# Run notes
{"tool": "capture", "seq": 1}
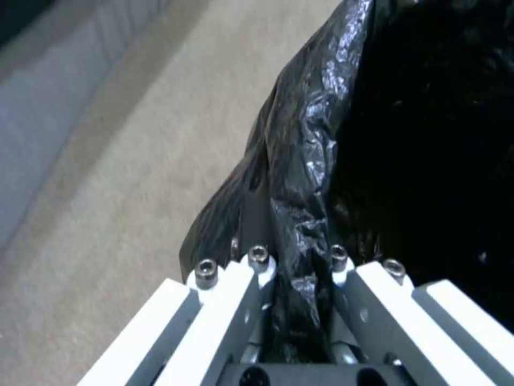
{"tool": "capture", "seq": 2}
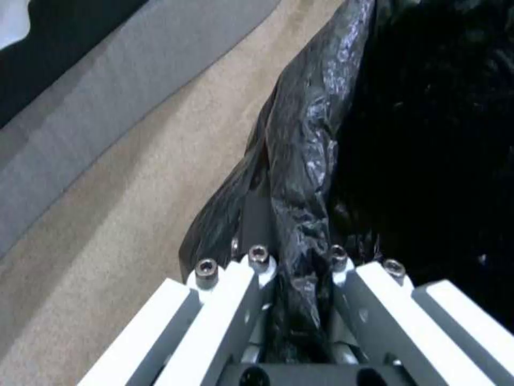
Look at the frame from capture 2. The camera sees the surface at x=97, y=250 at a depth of 466 mm.
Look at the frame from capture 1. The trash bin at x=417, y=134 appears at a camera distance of 207 mm.
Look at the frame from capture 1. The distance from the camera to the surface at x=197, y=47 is 649 mm.
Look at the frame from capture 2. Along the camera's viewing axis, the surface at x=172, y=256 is 476 mm out.
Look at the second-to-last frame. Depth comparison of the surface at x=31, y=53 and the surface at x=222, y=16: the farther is the surface at x=222, y=16.
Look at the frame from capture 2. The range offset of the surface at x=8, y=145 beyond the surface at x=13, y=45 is 73 mm.
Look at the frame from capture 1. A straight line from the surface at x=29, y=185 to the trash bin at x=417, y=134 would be 539 mm long.
